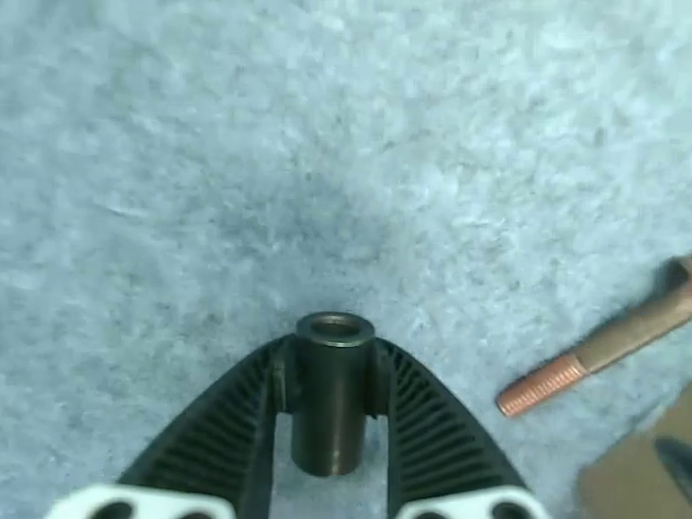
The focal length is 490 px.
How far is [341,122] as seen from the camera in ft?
0.375

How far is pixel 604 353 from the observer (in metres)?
0.136

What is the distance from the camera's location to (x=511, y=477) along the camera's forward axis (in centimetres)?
8.1

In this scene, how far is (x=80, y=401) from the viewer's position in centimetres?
16.0

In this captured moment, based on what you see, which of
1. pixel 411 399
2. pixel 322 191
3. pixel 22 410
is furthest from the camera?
pixel 22 410

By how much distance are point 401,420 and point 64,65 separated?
10.6cm

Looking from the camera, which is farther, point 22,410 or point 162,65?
point 22,410

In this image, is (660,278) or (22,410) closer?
(660,278)

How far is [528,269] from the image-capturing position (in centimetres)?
13.3

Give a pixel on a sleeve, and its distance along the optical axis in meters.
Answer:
(330,422), 0.115 meters

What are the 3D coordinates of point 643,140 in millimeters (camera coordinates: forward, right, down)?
(115, 67, -28)

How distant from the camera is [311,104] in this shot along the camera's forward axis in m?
0.112

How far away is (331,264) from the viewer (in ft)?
0.438

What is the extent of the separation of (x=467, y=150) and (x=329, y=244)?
0.043 m

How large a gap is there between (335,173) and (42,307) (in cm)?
9.6

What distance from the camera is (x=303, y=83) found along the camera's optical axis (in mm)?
110

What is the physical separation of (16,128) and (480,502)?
128 mm

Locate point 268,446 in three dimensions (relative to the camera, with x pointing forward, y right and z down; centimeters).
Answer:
(9.7, -1.8, 3.7)

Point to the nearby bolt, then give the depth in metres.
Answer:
(606,347), 0.136 metres
